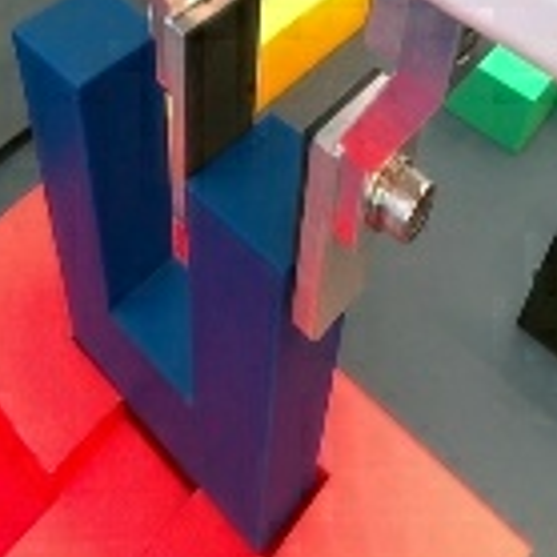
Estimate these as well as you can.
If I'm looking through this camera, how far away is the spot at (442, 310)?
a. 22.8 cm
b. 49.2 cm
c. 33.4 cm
c

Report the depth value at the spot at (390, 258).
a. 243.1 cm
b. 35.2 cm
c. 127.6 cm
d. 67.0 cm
b

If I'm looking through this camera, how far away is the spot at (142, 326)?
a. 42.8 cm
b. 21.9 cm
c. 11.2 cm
b

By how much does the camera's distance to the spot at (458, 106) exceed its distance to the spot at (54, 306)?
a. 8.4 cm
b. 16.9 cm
b

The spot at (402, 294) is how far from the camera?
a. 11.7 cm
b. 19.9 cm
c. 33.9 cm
c

